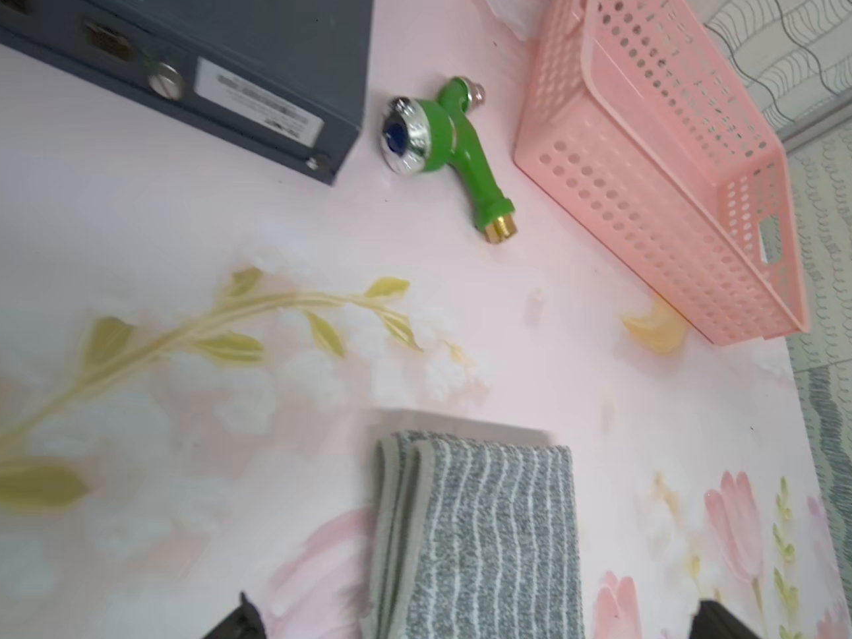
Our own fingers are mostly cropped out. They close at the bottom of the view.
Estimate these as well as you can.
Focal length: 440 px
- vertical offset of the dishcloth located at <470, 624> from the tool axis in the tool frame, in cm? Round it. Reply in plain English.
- The gripper should go 12 centimetres down.
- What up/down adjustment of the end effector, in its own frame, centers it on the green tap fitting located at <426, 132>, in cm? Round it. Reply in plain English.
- Move the gripper 9 centimetres up.
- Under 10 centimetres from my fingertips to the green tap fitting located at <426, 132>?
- No
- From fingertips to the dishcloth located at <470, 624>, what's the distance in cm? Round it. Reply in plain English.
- Approximately 14 centimetres.
